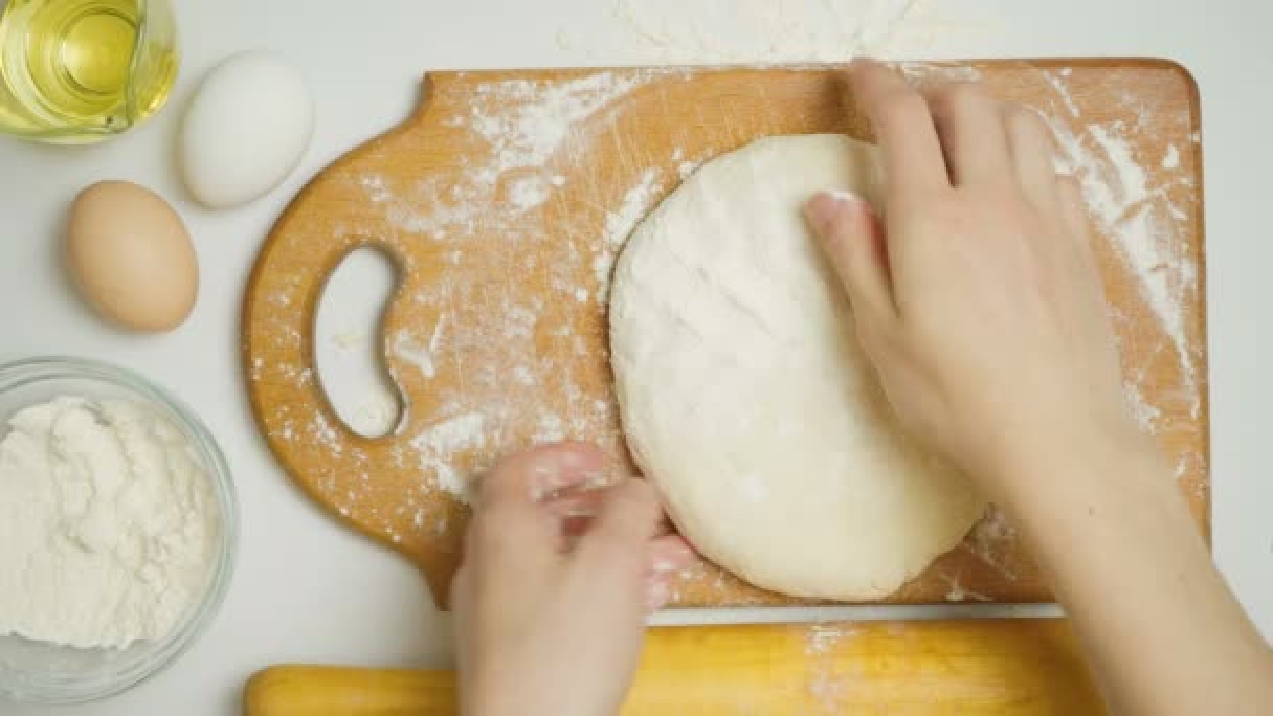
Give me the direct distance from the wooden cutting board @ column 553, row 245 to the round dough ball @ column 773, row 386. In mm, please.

about 99 mm

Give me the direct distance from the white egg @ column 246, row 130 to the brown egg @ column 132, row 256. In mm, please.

about 59 mm

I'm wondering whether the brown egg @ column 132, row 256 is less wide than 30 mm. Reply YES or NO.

NO

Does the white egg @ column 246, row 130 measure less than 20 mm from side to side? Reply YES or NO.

NO

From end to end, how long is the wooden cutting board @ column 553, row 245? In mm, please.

about 352 mm

